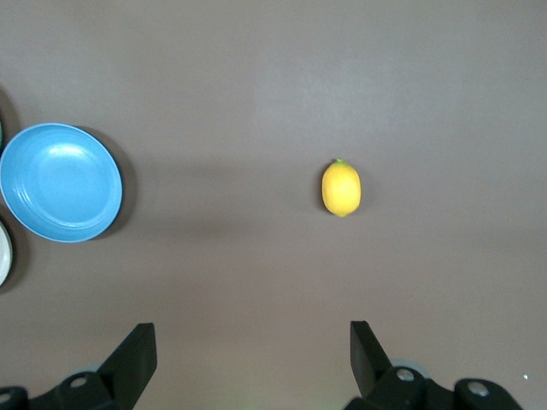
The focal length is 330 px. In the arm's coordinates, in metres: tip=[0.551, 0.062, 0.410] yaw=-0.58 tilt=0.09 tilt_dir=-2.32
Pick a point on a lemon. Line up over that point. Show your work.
Lemon: at (340, 178)
Going straight down, the gripper lands at: (270, 191)
Error right in the image ~ 0.108 m
Error up in the image ~ 0.028 m
Image right, in the arm's axes = (cos(yaw), sin(yaw)) = (cos(-0.58), sin(-0.58)) = (0.836, -0.548)
Image up, in the arm's axes = (-sin(yaw), cos(yaw)) = (0.548, 0.836)
Move = error right * image right + error up * image up = 0.108 * (0.836, -0.548) + 0.028 * (0.548, 0.836) = (0.106, -0.036) m
Goal = tip + move = (0.551, 0.062) + (0.106, -0.036) = (0.657, 0.026) m
Length of the move = sqrt(0.106**2 + (-0.036)**2) = 0.112 m
Already lined up (within 0.02 m)? 0.112 >= 0.02, so no
